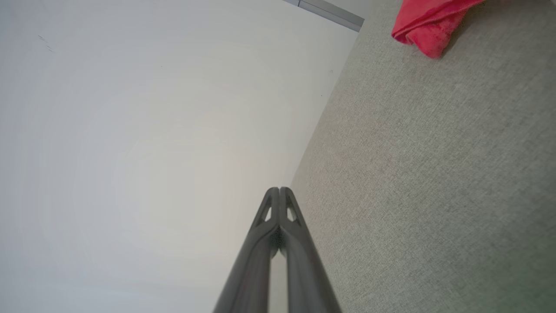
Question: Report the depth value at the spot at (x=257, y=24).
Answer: 49.7 cm, roughly.

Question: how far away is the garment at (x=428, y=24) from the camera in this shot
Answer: Roughly 15.4 cm.

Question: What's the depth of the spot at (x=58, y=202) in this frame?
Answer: Roughly 65.2 cm from the viewpoint.

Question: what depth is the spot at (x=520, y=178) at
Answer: That's 10.3 cm.

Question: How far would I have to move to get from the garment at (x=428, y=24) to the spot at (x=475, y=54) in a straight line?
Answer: roughly 4.0 cm

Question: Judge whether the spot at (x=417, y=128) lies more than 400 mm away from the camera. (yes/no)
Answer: no

